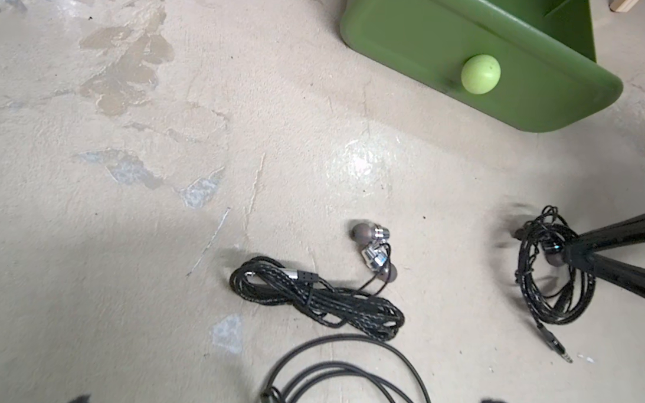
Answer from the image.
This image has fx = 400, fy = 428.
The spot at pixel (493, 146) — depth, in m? 0.314 meters
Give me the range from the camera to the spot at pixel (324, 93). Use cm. 25.9 centimeters
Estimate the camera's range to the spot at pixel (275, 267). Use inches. 7.5 inches
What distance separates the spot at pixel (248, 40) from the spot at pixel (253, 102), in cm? 4.2 centimeters
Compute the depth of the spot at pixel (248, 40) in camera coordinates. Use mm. 246 millimeters
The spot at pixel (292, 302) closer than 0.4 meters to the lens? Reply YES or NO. YES
